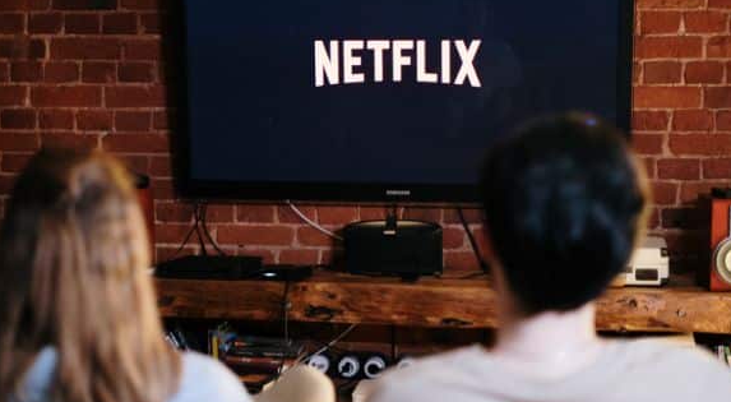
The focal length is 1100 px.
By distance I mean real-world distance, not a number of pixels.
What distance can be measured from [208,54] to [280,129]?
14.2 inches

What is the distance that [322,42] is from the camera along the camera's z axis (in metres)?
3.71

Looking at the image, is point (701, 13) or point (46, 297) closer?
point (46, 297)

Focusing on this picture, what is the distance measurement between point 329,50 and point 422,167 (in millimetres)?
507

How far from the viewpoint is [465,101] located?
3661mm

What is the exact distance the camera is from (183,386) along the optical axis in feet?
4.76

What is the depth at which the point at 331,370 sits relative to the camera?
12.3ft

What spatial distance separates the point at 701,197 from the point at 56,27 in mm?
2333

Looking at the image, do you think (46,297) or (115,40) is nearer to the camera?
(46,297)

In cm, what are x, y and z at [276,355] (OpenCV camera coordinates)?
(-30, 52, 370)

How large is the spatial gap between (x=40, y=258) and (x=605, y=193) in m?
0.69

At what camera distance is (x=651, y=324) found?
3.36m

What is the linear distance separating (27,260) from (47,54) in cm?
276

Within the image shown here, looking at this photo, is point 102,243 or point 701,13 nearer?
point 102,243

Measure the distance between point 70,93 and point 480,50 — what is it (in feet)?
4.88

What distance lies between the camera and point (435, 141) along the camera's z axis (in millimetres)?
3703

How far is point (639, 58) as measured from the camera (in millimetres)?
3654

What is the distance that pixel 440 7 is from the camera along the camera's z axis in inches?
143

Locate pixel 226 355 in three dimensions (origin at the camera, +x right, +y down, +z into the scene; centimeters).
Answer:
(-47, 52, 372)

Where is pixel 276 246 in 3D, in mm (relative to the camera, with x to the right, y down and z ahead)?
(-319, 164, 3920)

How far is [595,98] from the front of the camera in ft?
11.8
